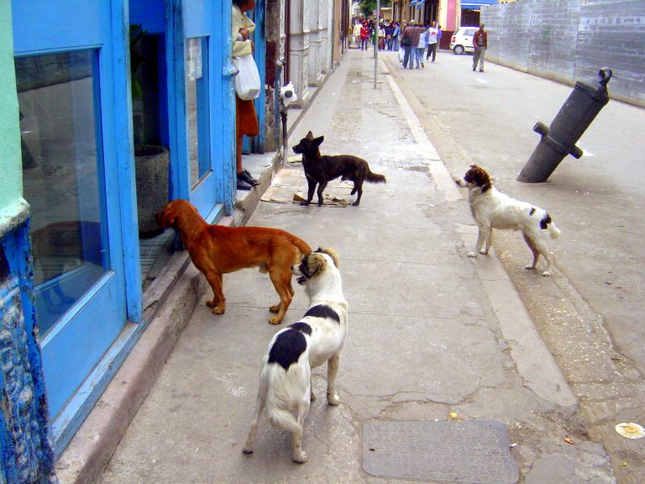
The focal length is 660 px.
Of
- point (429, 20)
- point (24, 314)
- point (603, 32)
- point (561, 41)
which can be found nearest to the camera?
point (24, 314)

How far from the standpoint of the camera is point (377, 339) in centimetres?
447

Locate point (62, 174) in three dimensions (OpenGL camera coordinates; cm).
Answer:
(-131, 34, -335)

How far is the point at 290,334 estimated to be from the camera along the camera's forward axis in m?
3.09

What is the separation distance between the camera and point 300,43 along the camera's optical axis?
47.6ft

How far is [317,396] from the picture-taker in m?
3.77

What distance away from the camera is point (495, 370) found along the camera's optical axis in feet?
13.6

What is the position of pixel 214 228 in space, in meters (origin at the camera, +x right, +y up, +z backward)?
(-0.74, 0.10, -4.57)

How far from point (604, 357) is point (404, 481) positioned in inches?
83.7

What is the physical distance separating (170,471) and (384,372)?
149 centimetres

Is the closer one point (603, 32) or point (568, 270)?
point (568, 270)

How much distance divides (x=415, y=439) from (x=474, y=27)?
47.8 metres

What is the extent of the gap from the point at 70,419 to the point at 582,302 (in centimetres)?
416

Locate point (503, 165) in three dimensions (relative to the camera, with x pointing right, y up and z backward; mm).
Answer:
(2917, 1238, -10711)

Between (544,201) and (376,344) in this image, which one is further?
(544,201)

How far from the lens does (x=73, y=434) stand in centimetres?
291

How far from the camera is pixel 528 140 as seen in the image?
12891 millimetres

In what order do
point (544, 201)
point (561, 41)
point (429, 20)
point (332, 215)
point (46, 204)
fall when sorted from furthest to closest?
point (429, 20), point (561, 41), point (544, 201), point (332, 215), point (46, 204)

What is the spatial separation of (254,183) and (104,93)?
4075 mm

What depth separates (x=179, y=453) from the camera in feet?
10.5

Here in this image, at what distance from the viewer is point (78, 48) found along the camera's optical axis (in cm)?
304

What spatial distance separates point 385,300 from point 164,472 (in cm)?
247
